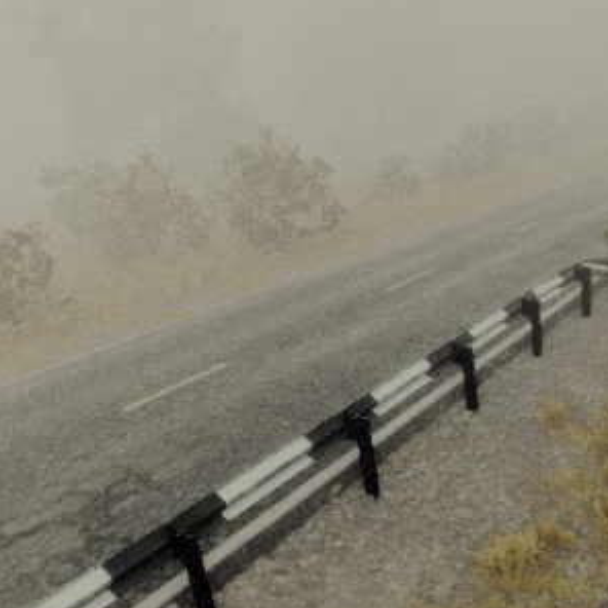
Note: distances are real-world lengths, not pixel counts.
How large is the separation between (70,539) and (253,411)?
268 centimetres

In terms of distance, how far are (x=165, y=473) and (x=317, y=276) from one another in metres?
9.29

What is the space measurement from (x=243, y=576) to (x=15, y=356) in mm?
10083

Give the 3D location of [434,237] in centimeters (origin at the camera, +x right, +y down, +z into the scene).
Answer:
(382, -191, 1864)

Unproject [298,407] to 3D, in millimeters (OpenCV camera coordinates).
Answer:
(-18, 1324, 8420)

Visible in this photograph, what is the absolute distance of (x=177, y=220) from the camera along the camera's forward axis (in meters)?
23.0

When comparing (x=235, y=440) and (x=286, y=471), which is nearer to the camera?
(x=286, y=471)

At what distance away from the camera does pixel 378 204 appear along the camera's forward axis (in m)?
27.2

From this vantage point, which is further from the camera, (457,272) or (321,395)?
(457,272)

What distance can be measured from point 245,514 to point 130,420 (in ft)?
10.2

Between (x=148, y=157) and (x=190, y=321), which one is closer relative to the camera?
(x=190, y=321)

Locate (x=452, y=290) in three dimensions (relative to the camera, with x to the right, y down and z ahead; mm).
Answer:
(2930, -257, 12492)

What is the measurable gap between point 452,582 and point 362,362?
15.7ft

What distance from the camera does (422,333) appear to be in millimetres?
10389

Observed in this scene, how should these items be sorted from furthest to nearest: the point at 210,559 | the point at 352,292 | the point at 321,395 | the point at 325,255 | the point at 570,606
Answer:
the point at 325,255, the point at 352,292, the point at 321,395, the point at 210,559, the point at 570,606

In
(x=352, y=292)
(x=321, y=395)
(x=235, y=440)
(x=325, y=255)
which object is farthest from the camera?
(x=325, y=255)

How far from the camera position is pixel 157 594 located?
17.9ft

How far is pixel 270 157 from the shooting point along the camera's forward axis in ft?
73.2

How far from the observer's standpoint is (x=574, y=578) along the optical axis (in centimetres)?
473

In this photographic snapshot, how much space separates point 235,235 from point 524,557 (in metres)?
21.4
